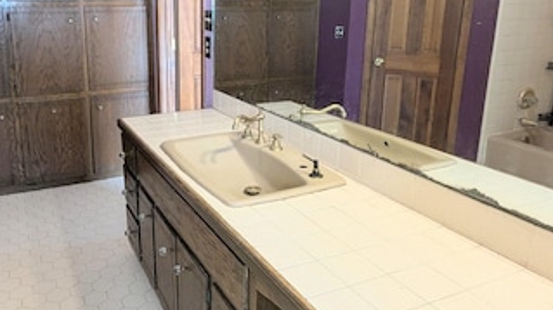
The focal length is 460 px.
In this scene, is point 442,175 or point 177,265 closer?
point 442,175

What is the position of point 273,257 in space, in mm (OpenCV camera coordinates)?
(-17, 232, 1106)

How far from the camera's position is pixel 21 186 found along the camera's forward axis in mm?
3189

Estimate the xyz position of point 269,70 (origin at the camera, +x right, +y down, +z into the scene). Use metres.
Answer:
(-0.04, -0.41, 2.18)

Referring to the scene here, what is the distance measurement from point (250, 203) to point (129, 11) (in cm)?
242

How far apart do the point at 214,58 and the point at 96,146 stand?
1483mm

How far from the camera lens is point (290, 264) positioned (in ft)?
3.56

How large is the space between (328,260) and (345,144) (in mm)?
619

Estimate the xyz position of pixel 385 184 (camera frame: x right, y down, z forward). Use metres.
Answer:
(0.32, 0.08, 1.48)

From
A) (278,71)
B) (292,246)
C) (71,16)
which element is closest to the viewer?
(292,246)

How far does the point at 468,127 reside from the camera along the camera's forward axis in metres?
1.32

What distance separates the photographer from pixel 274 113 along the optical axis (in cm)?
206

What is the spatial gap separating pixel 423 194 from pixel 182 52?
2.25m

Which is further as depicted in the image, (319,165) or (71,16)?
(71,16)

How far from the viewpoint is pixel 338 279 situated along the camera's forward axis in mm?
1044

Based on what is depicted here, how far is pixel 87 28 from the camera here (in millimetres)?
3082

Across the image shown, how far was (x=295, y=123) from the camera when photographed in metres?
1.90

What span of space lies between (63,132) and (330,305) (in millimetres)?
2872

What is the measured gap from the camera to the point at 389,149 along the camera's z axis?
1.52 meters

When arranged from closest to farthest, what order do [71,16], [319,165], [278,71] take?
[319,165] → [278,71] → [71,16]

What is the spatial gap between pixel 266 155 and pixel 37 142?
2172 millimetres

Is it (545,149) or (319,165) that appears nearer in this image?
(545,149)

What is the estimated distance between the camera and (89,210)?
3.04 meters
